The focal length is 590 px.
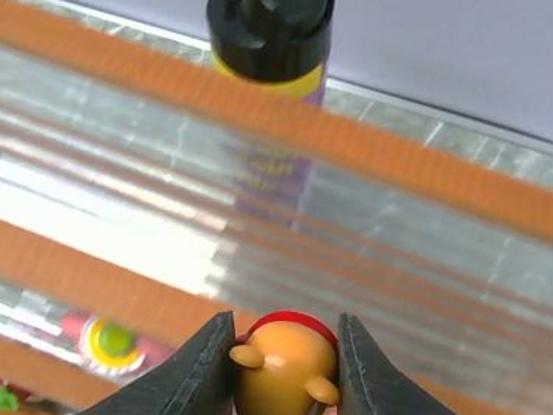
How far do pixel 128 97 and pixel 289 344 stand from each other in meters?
0.161

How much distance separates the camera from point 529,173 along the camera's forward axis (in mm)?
542

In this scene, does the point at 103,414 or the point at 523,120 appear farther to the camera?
the point at 523,120

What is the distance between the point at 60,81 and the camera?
24.3 cm

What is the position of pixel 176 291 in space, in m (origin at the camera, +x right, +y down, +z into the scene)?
(-0.035, 0.030, 0.205)

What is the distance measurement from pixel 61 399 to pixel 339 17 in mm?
376

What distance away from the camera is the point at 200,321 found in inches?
7.90

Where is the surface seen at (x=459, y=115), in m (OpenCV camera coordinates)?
(0.178, -0.088, 0.566)

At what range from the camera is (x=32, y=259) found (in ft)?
0.686

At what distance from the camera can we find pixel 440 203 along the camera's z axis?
21.6 cm

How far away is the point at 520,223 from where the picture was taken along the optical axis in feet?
0.698

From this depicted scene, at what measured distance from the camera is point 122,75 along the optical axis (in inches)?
9.31

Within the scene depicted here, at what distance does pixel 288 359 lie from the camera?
109 mm

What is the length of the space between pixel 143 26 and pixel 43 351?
1.236ft

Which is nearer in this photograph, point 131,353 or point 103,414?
point 103,414

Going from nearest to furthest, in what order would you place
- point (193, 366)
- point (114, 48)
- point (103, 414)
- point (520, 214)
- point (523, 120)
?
point (103, 414) → point (193, 366) → point (520, 214) → point (114, 48) → point (523, 120)

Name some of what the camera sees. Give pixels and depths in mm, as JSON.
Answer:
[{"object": "black-capped bottle", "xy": [270, 5], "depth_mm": 269}]

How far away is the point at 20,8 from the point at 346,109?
1.181ft
